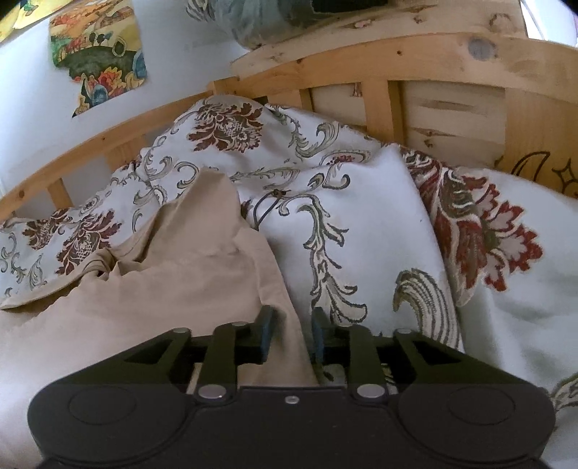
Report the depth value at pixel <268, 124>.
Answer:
46.8 centimetres.
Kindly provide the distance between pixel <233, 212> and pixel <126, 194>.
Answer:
33.0 centimetres.
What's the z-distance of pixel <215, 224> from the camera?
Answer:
25.5 centimetres.
